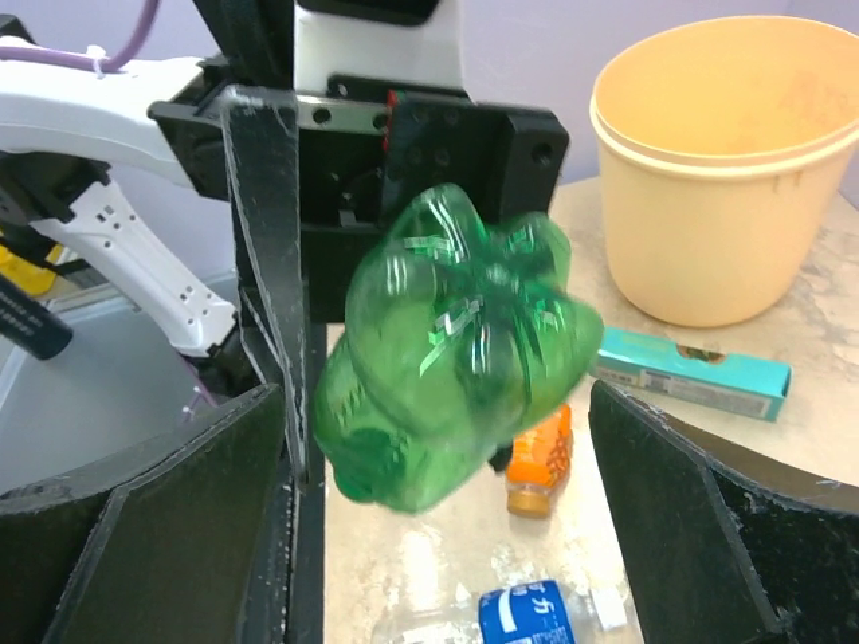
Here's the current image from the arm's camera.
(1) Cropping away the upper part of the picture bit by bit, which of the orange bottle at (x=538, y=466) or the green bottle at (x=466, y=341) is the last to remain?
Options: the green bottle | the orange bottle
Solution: the orange bottle
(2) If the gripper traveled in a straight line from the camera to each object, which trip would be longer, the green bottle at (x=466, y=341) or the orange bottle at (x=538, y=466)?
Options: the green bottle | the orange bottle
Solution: the orange bottle
